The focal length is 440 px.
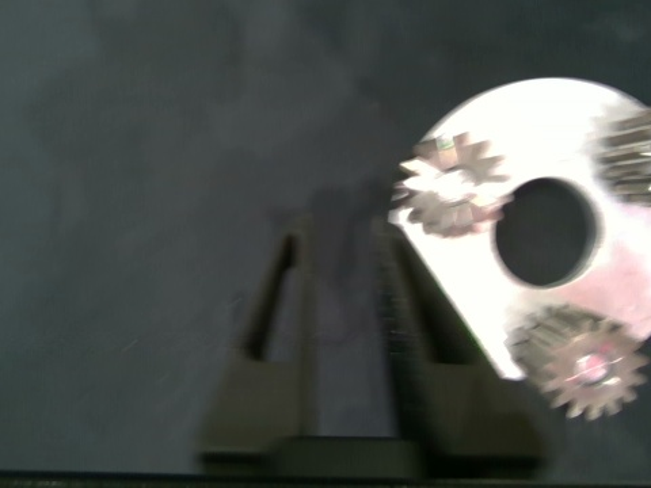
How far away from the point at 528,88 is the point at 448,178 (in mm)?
50

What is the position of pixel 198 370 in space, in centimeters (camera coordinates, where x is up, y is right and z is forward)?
(-6.1, -6.1, 20.9)

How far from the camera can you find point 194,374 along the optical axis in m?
0.209

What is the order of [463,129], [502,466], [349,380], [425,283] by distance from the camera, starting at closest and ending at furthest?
1. [502,466]
2. [425,283]
3. [463,129]
4. [349,380]

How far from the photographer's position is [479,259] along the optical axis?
198mm

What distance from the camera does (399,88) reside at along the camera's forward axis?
200 mm

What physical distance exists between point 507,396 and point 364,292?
0.434 feet

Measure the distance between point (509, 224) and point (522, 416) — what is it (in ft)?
0.488

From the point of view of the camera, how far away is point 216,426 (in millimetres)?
66

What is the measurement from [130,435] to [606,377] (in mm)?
213

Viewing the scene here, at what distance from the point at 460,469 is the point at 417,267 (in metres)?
0.051

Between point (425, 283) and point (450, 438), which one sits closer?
point (450, 438)

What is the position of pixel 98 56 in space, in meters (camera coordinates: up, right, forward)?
(0.086, -0.104, 0.194)

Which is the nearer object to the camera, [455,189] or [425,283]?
[425,283]

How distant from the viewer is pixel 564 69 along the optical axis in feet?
0.665

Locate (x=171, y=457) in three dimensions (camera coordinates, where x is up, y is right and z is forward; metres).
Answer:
(-0.106, -0.076, 0.212)

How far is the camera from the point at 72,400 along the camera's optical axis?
208mm

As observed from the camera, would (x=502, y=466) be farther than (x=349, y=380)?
No

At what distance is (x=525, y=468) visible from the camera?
66mm

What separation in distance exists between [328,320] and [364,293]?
0.069 feet

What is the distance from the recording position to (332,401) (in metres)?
0.212

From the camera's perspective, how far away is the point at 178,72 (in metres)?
0.196

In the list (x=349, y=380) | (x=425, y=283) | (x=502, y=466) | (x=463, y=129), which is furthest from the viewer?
(x=349, y=380)
